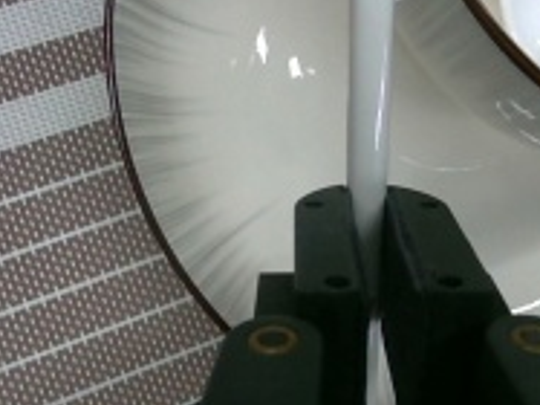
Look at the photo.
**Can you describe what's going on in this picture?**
A dark gripper is holding a slim white rod or handle between its two fingers, above a glossy whitish dish with a dark rim. Another dark-rimmed piece is partly visible at the top right corner. On the left, a striped woven mat in brownish and pale tones lies underneath.

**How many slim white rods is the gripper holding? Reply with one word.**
One

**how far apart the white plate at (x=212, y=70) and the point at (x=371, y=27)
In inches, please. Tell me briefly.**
roughly 2.9 inches

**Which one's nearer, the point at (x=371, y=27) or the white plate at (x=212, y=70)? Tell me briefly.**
The point at (x=371, y=27) is nearer the lens.

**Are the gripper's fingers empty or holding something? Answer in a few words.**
Holding something

